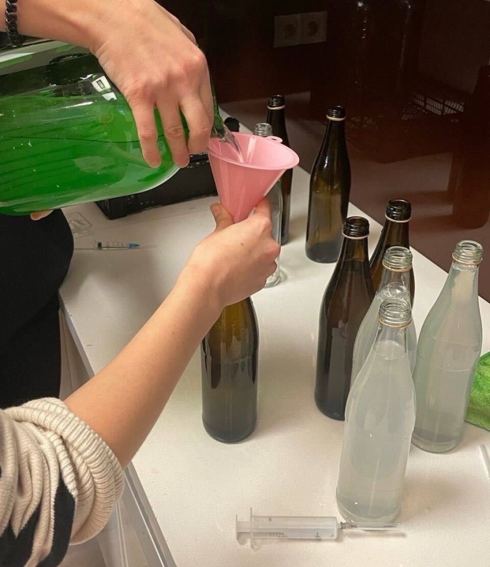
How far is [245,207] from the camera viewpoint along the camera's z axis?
676mm

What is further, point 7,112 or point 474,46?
point 474,46

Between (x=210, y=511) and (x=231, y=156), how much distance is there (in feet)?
1.29

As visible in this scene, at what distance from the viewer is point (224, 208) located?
684mm

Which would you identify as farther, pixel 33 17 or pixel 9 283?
pixel 9 283

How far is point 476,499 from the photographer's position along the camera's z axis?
0.66 metres

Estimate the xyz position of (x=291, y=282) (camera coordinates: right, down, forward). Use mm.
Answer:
(80, -3, 1025)

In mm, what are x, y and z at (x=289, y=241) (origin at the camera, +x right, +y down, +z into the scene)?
(86, -81, 1146)

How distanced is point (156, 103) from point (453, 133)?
56 cm

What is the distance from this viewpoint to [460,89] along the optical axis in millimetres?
907

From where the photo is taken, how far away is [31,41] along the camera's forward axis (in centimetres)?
70

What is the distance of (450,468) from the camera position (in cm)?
70

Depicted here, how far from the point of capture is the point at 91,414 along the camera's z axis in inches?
19.3

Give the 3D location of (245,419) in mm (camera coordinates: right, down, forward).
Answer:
(1, 165, 726)

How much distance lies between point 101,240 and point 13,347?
0.95 feet

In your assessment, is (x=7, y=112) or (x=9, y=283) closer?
(x=7, y=112)

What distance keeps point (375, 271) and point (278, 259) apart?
0.85ft

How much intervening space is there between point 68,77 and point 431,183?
0.63 m

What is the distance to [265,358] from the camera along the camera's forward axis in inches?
33.8

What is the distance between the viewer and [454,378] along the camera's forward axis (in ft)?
2.20

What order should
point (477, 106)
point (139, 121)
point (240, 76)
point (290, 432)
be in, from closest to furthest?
point (139, 121) < point (290, 432) < point (477, 106) < point (240, 76)

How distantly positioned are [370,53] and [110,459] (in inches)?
34.9

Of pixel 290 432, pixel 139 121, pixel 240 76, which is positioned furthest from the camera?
pixel 240 76
